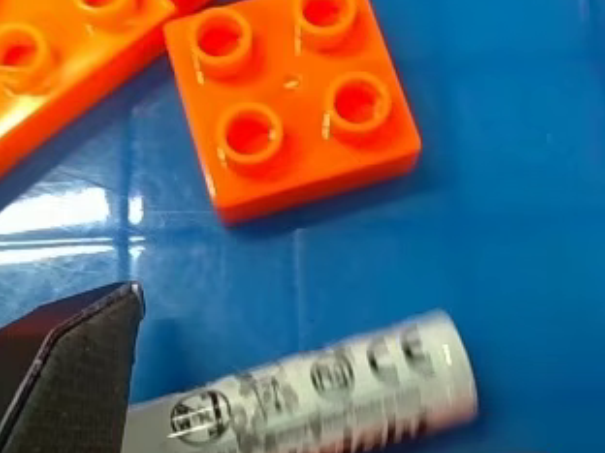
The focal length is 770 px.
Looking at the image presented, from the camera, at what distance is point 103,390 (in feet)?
0.27

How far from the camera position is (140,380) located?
0.357 ft

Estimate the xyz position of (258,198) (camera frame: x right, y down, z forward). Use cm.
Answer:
(-0.6, -0.4, 10.9)

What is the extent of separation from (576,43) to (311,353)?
0.07 meters

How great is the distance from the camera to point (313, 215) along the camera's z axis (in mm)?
116

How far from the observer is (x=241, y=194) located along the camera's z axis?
10.8 cm

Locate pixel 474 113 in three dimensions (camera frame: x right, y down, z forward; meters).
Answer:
(0.027, -0.018, 0.122)

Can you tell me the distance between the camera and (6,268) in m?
0.11

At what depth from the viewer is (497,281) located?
0.11 m

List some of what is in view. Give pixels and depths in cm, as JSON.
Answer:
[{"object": "battery", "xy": [303, 407], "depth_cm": 9.7}]

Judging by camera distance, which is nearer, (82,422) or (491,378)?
(82,422)

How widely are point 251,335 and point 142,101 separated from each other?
41mm

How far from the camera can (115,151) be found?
11.8cm

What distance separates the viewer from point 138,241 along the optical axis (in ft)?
0.37

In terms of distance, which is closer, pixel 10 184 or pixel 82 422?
pixel 82 422

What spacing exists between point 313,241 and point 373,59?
1.13 inches

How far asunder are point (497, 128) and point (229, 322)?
0.05m
